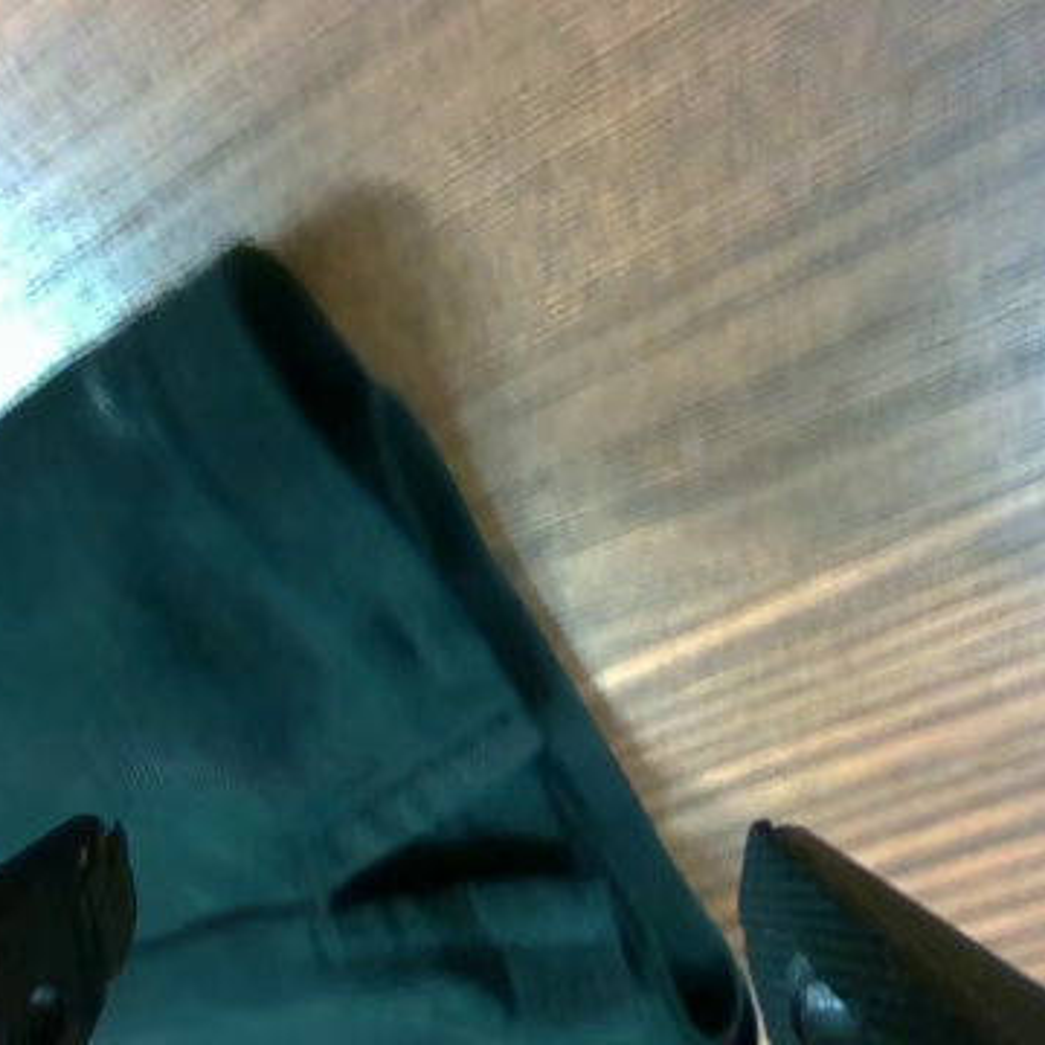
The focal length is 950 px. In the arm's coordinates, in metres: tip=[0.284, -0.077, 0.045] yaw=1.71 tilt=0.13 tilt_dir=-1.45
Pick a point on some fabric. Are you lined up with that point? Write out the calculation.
Fabric: at (164, 622)
Spot straight below the gripper: (480, 608)
Gap right in the picture ≈ -0.052 m
Gap up in the picture ≈ -0.008 m
Picture right, in the arm's axes = (cos(yaw), sin(yaw)) = (cos(1.71), sin(1.71)) = (-0.139, 0.990)
Picture up, in the arm's axes = (-sin(yaw), cos(yaw)) = (-0.990, -0.139)
Move = gap right · picture right + gap up · picture up = -0.052 · (-0.139, 0.990) + (-0.008) · (-0.990, -0.139) = (0.015, -0.050) m
Target = tip + move = (0.284, -0.077) + (0.015, -0.050) = (0.299, -0.127) m
Length of the move = √(0.015² + (-0.050)²) = 0.052 m
Lined up (within 0.02 m)? 0.052 ≥ 0.02, so no
